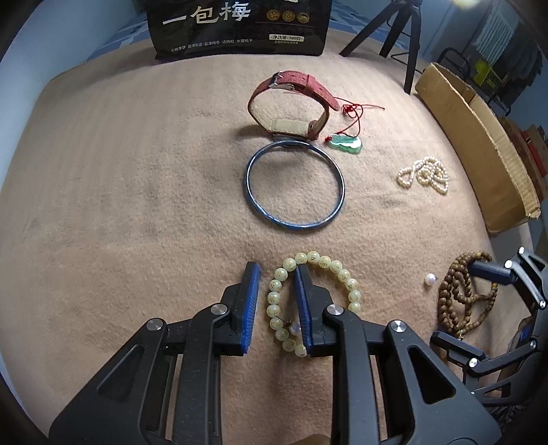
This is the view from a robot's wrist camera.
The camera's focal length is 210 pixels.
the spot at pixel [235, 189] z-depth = 0.136 m.
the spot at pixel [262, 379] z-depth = 0.094 m.
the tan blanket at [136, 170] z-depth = 0.133 m.
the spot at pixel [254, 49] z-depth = 0.213 m.
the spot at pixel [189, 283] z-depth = 0.111 m.
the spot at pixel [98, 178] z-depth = 0.126 m.
